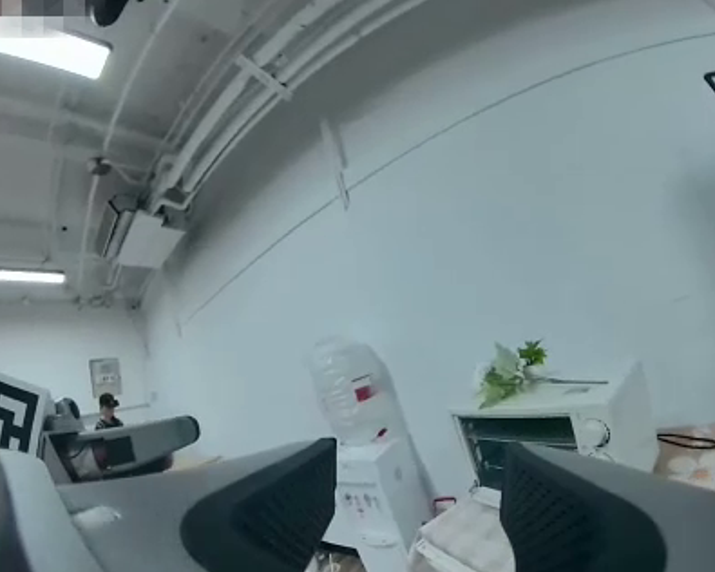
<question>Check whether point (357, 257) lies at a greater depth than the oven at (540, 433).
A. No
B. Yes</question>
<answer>B.</answer>
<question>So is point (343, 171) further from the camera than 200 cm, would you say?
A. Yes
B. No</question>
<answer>B.</answer>
